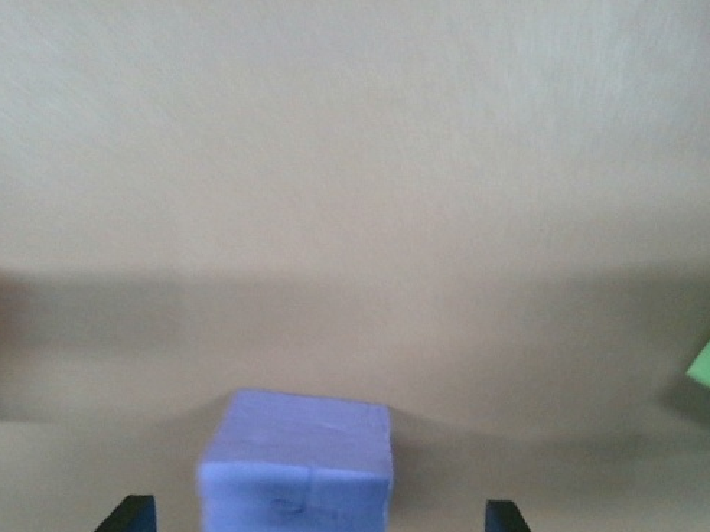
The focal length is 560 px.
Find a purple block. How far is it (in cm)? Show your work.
Location: (296, 473)
Edges: (203, 501), (385, 518)
Apparent size = sqrt((385 - 203)^2 + (518 - 501)^2) = 183 px
True size: about 5.6 cm
Depth = focal length * true size / apparent size = 560 * 5.6 / 183 = 17.1 cm
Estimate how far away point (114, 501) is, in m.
0.241
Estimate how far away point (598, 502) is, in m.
0.235
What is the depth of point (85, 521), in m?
0.244
